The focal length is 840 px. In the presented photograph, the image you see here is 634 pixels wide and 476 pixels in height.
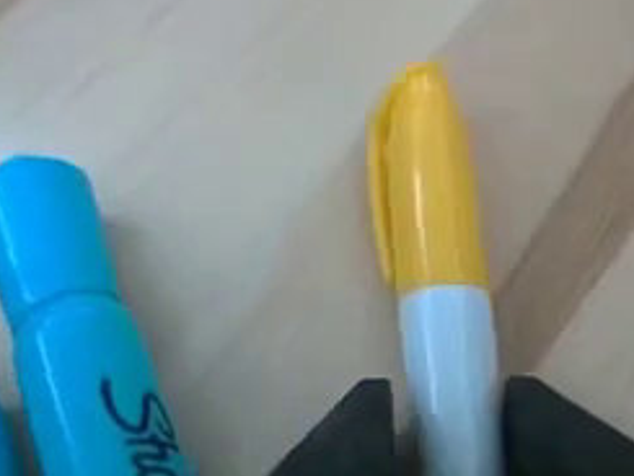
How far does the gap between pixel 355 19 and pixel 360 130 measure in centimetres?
2.1

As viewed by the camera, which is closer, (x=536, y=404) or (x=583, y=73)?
(x=536, y=404)

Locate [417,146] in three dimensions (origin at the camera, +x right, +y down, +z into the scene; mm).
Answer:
(13, -11, 106)

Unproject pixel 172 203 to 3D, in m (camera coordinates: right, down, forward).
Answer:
(-0.020, -0.005, 0.122)

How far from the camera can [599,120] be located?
115 millimetres

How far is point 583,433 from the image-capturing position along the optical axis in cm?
8.4

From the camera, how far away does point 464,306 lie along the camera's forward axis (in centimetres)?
9.6

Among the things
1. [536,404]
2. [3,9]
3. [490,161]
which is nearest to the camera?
[536,404]

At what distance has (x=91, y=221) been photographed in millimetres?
107

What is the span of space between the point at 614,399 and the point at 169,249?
0.062 meters

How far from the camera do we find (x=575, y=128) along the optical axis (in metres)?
0.115

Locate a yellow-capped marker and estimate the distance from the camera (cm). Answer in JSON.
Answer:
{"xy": [430, 285], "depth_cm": 9.8}

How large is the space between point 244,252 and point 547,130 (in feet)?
0.148

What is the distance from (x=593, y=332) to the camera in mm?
102

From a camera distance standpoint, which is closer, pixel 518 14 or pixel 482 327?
pixel 482 327

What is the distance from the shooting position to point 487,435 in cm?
9.1

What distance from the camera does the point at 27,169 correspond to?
110 millimetres

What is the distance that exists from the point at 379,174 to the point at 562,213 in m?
0.025
